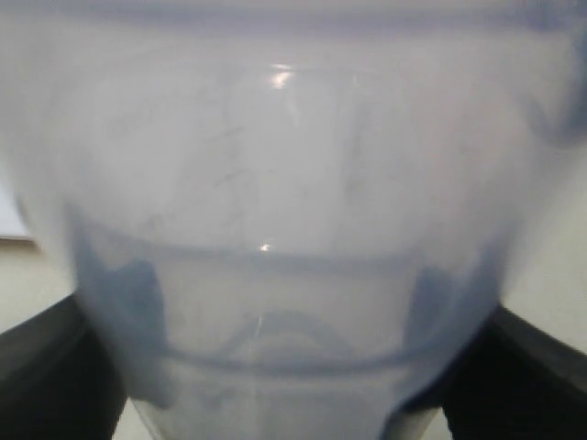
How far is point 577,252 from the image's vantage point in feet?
0.692

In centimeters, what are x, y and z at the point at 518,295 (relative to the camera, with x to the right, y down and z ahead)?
(9.6, 4.1, 19.3)

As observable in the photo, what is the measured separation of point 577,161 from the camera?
26.0 centimetres

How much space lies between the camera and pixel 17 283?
0.197 meters

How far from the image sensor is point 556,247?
8.40 inches

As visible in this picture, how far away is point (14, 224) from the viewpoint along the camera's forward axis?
0.714ft

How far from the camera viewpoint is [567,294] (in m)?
0.193

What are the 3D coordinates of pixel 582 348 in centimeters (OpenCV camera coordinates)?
(11.2, 5.8, 17.5)

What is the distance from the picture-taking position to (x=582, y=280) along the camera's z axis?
0.199m

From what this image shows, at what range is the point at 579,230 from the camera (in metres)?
0.221

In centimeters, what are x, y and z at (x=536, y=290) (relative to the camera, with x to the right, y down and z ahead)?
(10.5, 3.9, 19.5)

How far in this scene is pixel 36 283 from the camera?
0.197 metres
